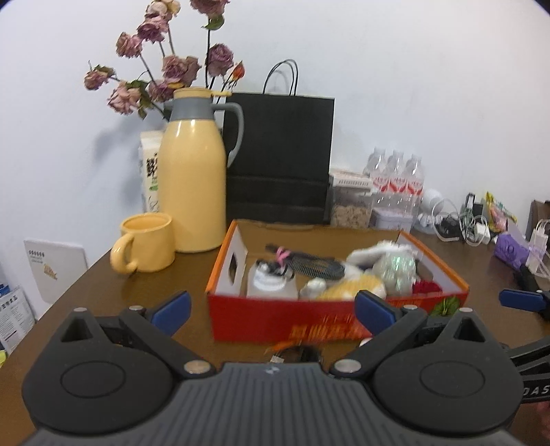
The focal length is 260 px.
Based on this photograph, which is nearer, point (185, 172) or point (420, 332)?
point (420, 332)

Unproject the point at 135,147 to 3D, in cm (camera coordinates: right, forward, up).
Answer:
(-41.1, 65.6, 24.3)

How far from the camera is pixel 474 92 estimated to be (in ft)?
1.932

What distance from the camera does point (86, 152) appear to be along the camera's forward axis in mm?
651

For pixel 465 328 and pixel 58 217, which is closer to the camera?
pixel 465 328

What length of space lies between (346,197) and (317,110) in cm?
21.5

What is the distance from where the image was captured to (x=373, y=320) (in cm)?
11.3

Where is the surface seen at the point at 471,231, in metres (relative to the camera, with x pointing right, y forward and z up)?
(0.653, 0.662, -0.009)

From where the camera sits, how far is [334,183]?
546 millimetres

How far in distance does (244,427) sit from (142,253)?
40.4 cm

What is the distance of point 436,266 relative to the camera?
33.9 centimetres

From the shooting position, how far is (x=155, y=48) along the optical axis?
1.818 ft

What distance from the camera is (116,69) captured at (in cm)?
56.5

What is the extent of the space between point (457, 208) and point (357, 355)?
926 mm

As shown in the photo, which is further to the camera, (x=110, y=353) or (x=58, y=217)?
(x=58, y=217)

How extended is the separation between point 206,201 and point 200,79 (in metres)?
0.383

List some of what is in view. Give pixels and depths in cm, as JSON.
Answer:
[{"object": "black paper bag", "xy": [280, 158], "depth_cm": 57.7}, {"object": "grey handle", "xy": [240, 127], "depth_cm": 45.3}, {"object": "yellow mug", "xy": [146, 242], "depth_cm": 38.1}]

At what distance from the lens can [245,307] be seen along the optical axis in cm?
24.7
